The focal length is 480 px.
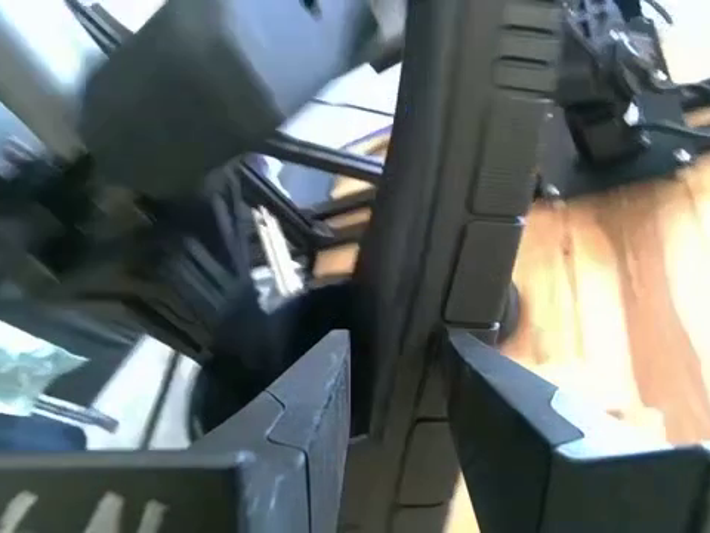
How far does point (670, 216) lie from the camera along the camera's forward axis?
405 millimetres

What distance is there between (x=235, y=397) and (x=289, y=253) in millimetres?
427

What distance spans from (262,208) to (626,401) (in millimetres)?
417

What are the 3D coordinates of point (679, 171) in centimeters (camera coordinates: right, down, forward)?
(28.7, -8.4, 42.0)

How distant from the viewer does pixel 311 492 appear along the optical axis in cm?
6.2

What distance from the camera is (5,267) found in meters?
0.130

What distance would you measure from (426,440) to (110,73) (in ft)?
0.336

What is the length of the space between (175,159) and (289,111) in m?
0.025

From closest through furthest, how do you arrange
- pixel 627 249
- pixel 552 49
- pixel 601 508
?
pixel 601 508
pixel 552 49
pixel 627 249

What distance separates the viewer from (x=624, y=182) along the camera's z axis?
43.7 centimetres

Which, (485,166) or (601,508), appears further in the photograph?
(485,166)

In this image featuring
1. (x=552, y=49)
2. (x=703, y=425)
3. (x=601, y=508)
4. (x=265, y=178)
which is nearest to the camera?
(x=601, y=508)

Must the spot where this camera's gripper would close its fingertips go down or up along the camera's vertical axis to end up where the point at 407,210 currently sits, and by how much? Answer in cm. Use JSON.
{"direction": "up", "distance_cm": 3.0}

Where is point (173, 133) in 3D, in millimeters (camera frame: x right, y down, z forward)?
(-34, -25, 90)

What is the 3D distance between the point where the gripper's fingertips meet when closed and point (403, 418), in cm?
1.7

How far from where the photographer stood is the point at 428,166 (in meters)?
0.097

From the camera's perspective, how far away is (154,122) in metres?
0.088

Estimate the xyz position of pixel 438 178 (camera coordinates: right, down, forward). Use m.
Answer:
(0.017, -0.018, 0.097)

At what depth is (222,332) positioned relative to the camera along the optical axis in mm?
161

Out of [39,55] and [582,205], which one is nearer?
[39,55]

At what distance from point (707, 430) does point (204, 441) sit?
372 mm

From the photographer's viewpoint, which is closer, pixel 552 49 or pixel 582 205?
pixel 552 49

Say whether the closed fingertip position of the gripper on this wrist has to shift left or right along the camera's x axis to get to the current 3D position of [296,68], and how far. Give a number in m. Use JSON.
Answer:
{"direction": "left", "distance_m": 0.021}

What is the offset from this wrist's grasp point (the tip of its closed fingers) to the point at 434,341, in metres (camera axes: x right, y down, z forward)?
(0.007, -0.002, -0.002)

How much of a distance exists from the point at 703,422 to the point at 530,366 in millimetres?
123

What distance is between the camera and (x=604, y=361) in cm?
37.5

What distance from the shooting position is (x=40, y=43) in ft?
0.312
